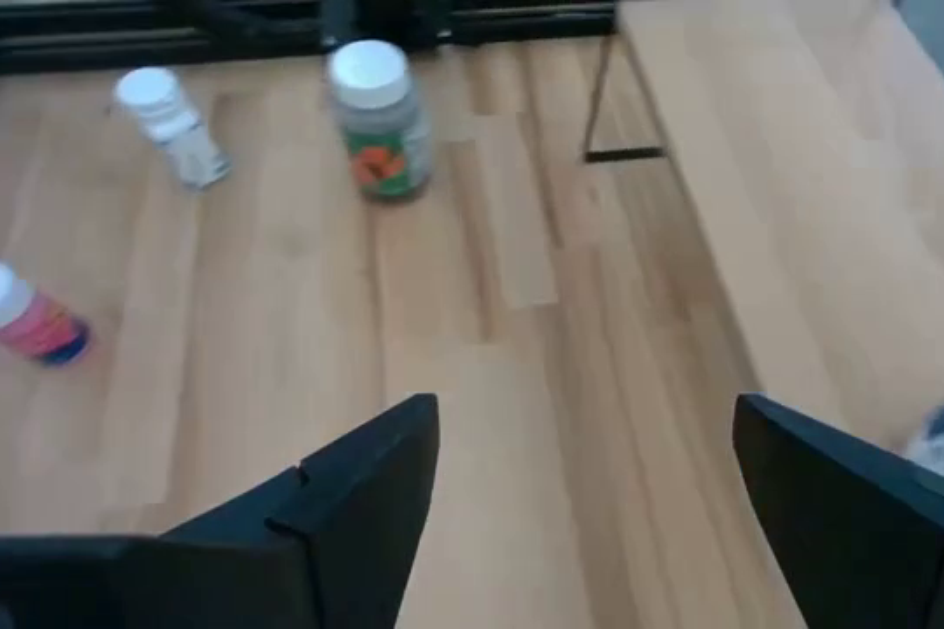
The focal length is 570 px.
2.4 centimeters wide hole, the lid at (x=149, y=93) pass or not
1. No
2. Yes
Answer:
1. No
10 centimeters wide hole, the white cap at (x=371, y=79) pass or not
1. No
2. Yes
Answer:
2. Yes
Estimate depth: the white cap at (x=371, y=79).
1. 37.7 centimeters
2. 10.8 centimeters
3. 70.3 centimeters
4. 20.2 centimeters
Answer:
1. 37.7 centimeters
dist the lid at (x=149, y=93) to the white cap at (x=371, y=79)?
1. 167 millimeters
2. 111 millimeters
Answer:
1. 167 millimeters
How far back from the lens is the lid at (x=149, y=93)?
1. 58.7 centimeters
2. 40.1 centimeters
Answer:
2. 40.1 centimeters
